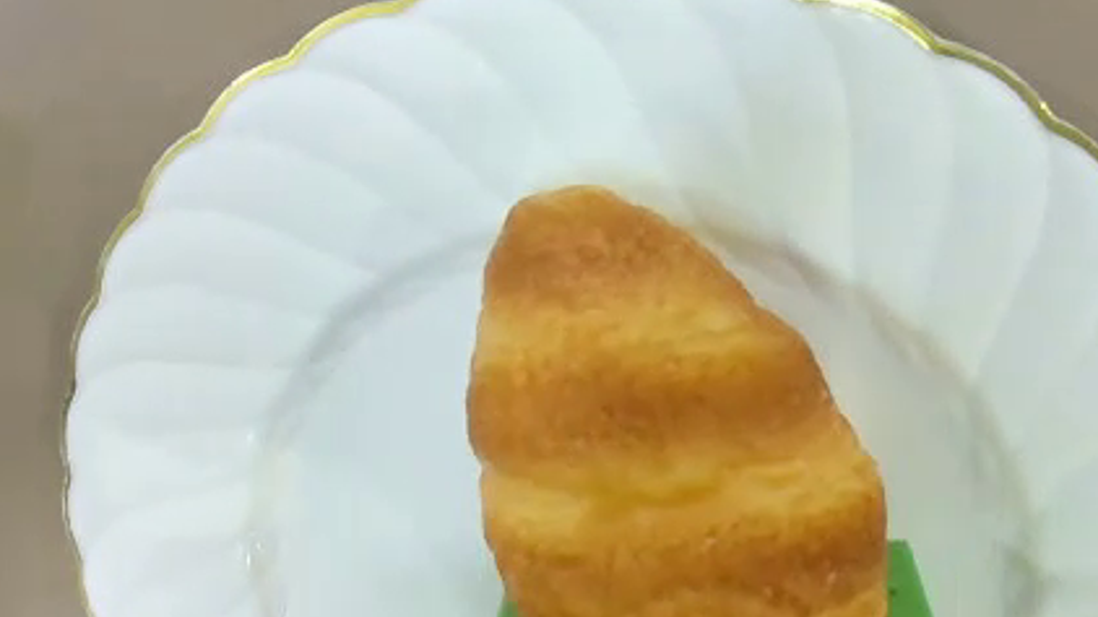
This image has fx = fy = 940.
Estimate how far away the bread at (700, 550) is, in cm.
11.9
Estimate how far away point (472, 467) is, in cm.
15.8
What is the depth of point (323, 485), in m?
0.16
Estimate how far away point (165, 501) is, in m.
0.16
